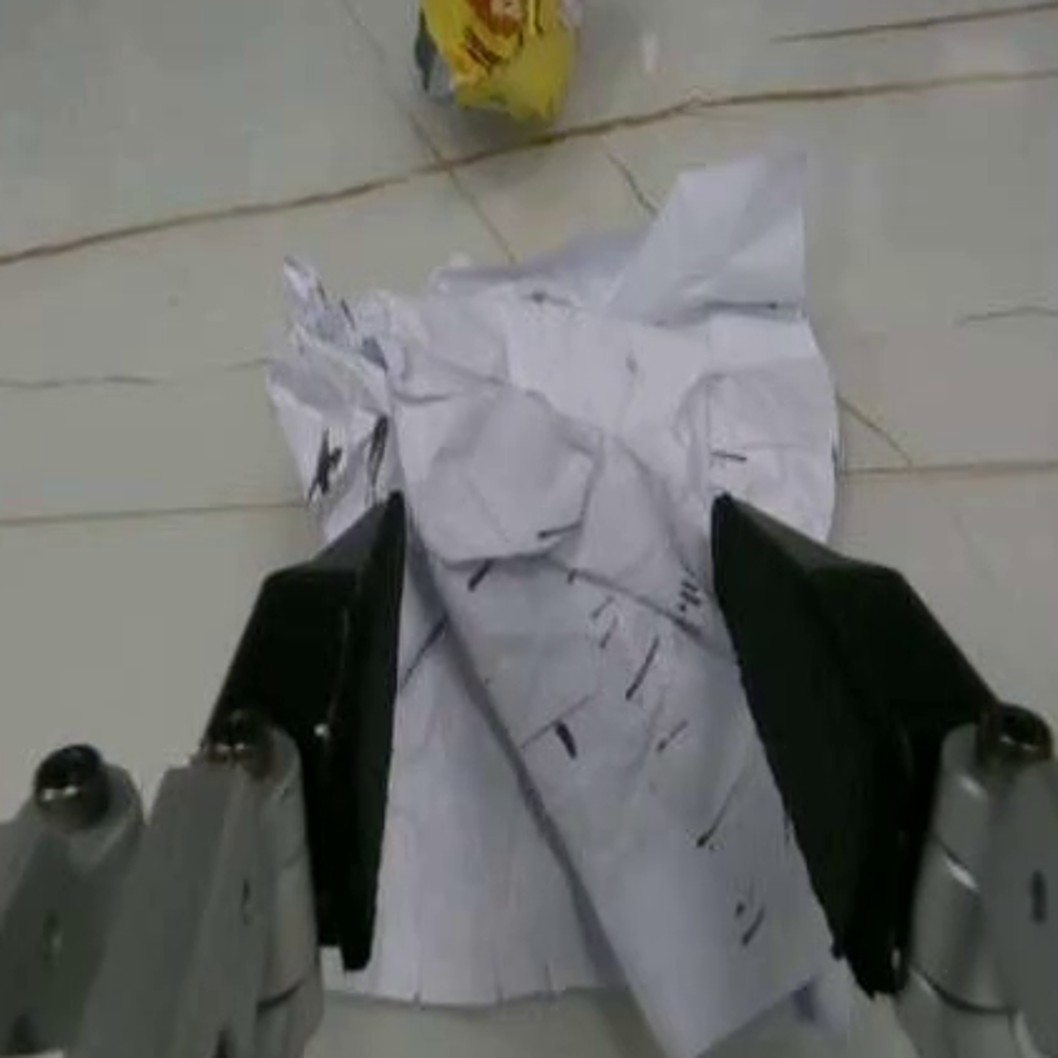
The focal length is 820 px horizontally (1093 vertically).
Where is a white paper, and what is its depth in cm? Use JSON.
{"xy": [654, 332], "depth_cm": 17.8}
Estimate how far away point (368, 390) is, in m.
0.172
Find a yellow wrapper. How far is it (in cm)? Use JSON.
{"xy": [493, 8], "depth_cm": 24.6}
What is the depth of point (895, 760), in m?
0.088
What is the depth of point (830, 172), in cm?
22.4
